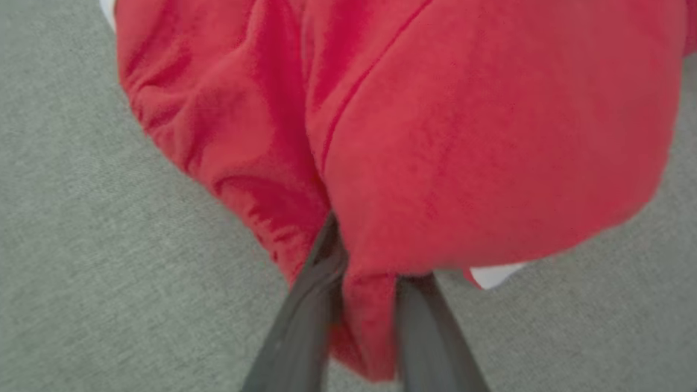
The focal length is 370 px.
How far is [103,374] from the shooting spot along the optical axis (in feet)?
0.416

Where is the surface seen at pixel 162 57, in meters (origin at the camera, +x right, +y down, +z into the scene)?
(-0.058, -0.044, 0.112)

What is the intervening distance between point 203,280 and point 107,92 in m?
0.086

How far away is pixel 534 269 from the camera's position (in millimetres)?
139

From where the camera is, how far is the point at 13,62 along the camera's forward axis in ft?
0.496

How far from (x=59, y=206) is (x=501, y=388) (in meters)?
0.174

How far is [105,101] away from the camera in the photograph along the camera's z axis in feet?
0.472

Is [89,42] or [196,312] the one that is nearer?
[196,312]

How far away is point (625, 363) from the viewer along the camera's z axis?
0.136 meters

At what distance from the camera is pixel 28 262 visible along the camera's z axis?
0.435 feet

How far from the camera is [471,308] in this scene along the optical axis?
13.5 cm

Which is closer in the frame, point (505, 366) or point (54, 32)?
point (505, 366)

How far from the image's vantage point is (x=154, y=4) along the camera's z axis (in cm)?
10.9

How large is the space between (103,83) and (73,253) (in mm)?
68

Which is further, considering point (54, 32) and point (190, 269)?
point (54, 32)

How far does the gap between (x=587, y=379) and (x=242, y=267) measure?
5.25 inches

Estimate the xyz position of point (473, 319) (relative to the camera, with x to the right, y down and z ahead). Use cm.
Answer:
(4.6, 4.5, 13.4)

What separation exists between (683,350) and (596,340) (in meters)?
0.038

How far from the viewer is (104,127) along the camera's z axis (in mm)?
142

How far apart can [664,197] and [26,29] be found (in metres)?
0.287

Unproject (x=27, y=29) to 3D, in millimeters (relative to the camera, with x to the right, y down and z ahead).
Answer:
(-143, -74, 155)
